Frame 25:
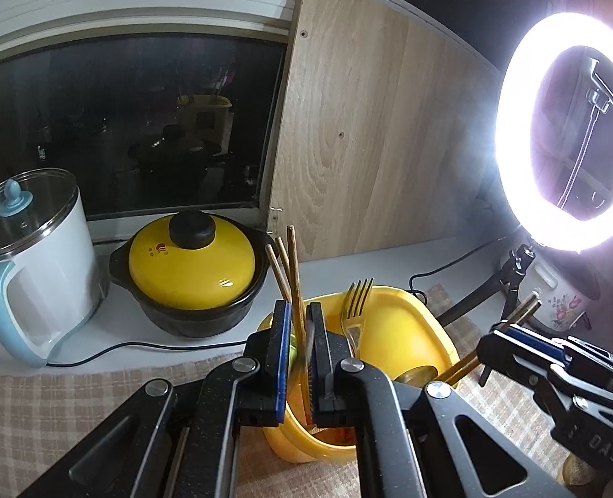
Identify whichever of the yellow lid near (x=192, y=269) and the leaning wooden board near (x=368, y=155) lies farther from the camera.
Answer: The leaning wooden board.
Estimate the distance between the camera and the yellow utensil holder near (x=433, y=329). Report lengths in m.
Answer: 0.211 m.
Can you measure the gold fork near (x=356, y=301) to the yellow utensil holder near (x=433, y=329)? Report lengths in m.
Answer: 0.070 m.
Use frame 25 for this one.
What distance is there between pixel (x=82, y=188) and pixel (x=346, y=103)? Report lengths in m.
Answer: 0.416 m.
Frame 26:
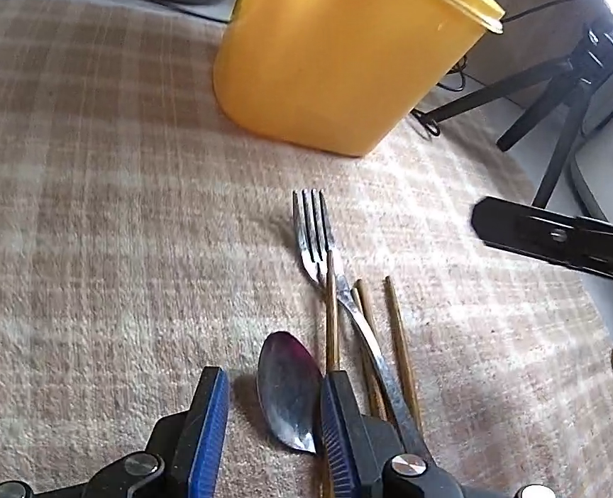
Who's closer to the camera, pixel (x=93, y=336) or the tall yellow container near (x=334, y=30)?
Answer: Pixel (x=93, y=336).
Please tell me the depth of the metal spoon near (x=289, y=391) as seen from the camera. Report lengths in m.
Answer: 0.167 m.
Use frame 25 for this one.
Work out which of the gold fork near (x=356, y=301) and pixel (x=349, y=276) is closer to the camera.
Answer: The gold fork near (x=356, y=301).
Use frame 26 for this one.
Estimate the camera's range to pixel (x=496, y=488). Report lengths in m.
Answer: 0.201 m.
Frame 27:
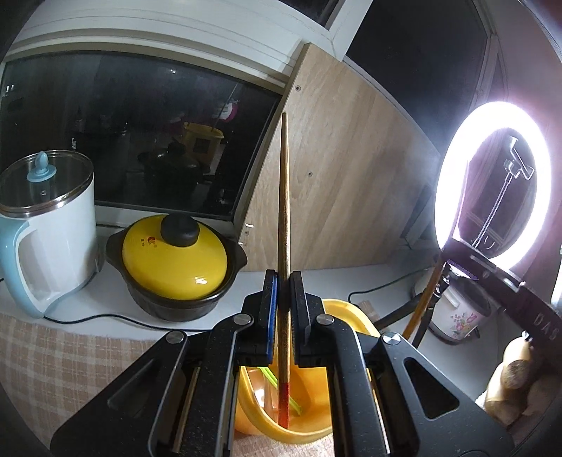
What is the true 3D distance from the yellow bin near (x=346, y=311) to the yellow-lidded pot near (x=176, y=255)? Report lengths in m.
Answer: 0.198 m.
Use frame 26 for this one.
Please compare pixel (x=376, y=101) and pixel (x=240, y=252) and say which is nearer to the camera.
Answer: Pixel (x=240, y=252).
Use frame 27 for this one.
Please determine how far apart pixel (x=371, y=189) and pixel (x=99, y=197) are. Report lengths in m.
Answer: 0.582 m.
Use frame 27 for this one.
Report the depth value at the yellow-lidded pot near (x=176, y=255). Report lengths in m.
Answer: 0.225 m.
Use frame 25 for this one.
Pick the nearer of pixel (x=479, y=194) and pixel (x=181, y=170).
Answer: Pixel (x=181, y=170).
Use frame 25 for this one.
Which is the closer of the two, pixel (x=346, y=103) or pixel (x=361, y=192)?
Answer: Pixel (x=346, y=103).
